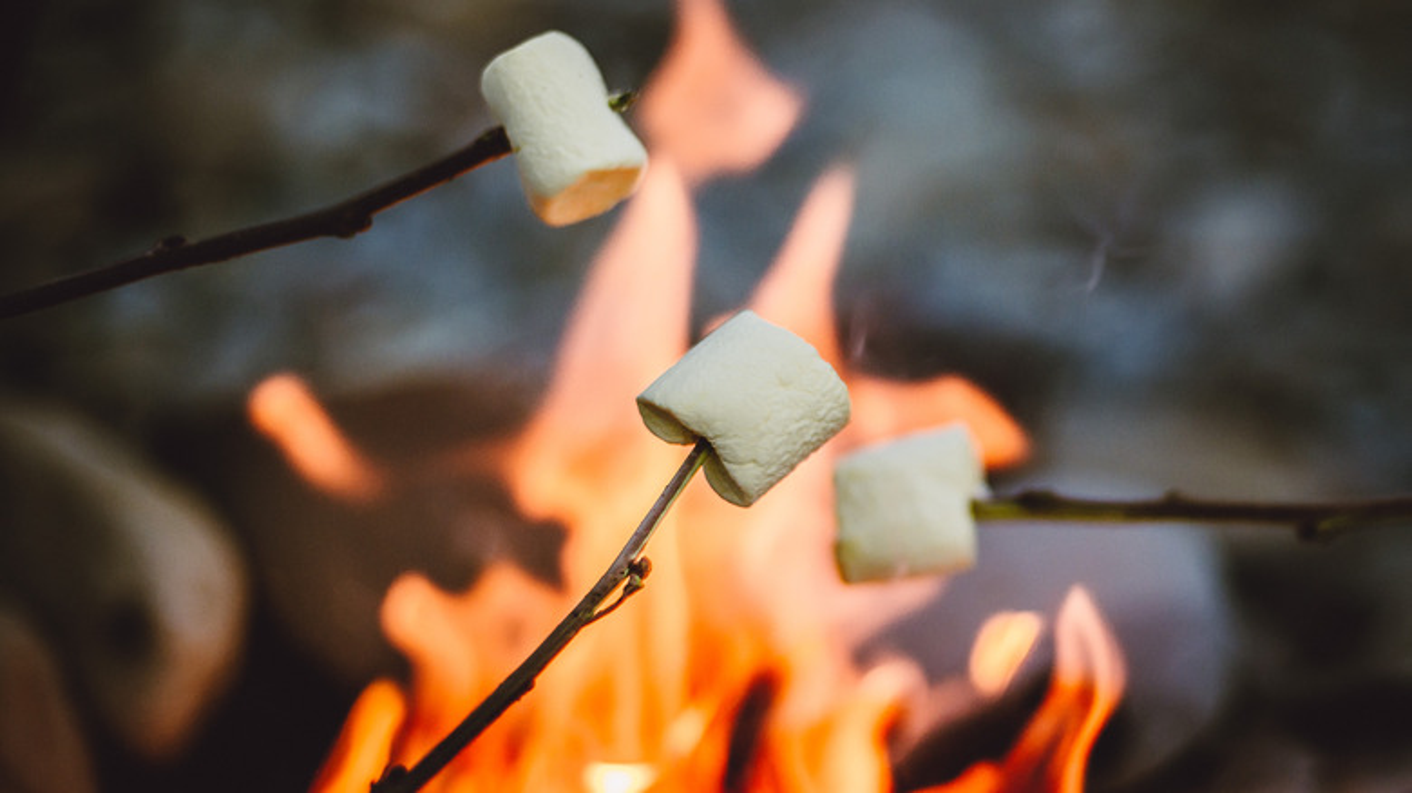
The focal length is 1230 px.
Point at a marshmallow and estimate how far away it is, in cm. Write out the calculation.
Location: (748, 404)
Edges: (639, 410), (848, 399)
Apparent size = sqrt((848 - 639)^2 + (410 - 399)^2) = 209 px
Physical size ≈ 3.4 cm
Depth = focal length * physical size / apparent size = 1230 * 3.4 / 209 = 20.0 cm
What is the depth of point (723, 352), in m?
0.20
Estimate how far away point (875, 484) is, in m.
0.20
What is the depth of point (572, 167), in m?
0.19
